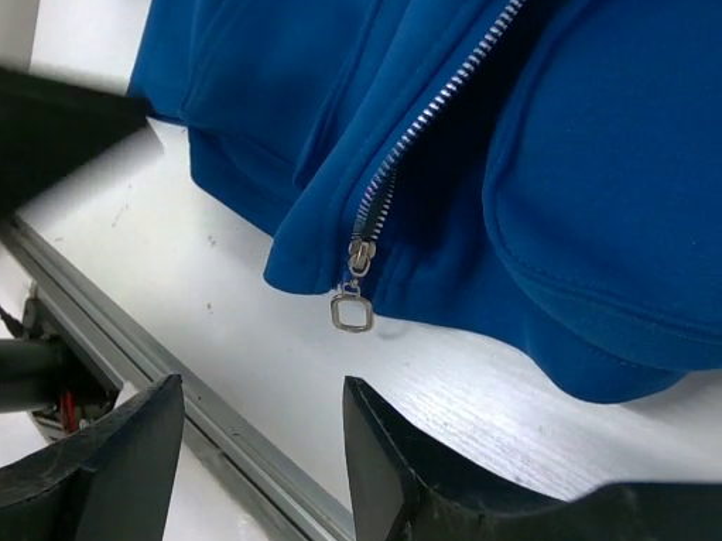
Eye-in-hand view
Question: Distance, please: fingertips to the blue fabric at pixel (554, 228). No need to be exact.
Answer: approx. 9 cm

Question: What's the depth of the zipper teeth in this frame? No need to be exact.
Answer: approx. 19 cm

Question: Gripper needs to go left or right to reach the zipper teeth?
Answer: right

